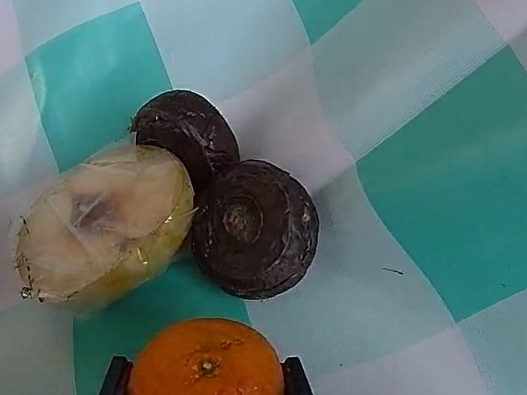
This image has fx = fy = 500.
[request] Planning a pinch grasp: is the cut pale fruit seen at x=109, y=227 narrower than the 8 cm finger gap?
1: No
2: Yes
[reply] 2
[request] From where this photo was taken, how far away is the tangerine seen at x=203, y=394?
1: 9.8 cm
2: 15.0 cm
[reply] 1
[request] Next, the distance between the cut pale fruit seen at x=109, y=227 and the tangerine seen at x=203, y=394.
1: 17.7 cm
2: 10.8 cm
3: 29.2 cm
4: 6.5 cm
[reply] 4
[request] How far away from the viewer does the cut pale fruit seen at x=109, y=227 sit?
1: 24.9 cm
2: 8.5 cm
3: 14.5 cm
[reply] 3
